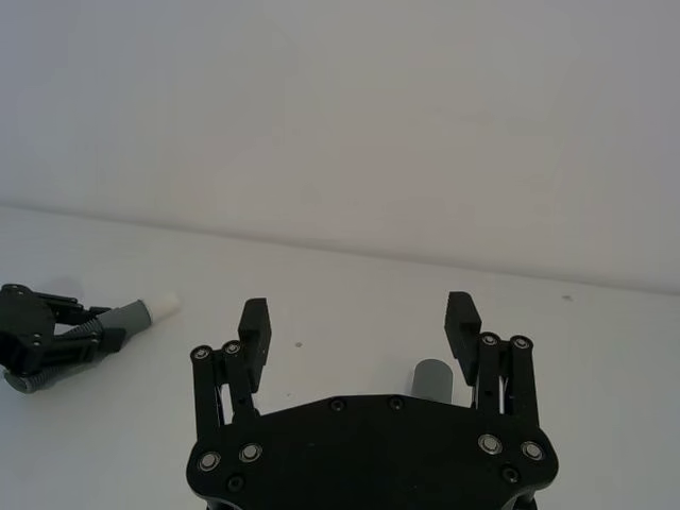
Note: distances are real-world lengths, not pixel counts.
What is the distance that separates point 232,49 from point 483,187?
27.1cm

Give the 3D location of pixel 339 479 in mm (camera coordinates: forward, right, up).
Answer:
(95, -1, -52)

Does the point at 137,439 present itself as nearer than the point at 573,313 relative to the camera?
Yes

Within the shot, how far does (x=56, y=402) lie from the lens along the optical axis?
0.957 feet

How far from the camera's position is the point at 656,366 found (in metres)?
0.34

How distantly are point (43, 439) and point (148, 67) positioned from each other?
345 mm

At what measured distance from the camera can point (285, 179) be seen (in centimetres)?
44.9

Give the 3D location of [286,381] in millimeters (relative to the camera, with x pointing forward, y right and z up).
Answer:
(318, -42, -97)

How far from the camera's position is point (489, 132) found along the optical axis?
1.211 feet

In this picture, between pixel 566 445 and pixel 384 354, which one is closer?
pixel 566 445

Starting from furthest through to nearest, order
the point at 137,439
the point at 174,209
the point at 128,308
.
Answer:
the point at 174,209 > the point at 128,308 > the point at 137,439

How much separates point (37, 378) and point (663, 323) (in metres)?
0.52

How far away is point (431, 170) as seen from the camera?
402 millimetres

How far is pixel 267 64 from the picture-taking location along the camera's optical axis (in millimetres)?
388

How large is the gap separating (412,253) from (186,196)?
27.1 cm

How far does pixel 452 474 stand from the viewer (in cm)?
9.5

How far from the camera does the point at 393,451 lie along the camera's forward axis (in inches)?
3.95

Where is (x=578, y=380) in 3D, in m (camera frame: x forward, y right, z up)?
(0.325, 0.186, -0.099)

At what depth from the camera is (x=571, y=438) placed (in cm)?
28.4

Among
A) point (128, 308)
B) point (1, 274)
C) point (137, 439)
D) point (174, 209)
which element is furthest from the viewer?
point (174, 209)

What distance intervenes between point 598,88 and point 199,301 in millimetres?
387

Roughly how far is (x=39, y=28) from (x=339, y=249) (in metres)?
0.38

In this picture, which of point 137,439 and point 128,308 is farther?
point 128,308
